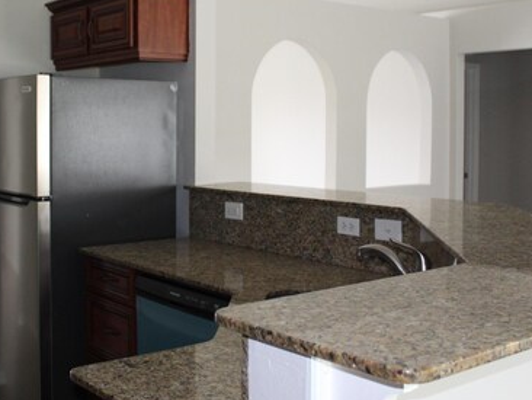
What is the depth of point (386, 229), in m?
2.846
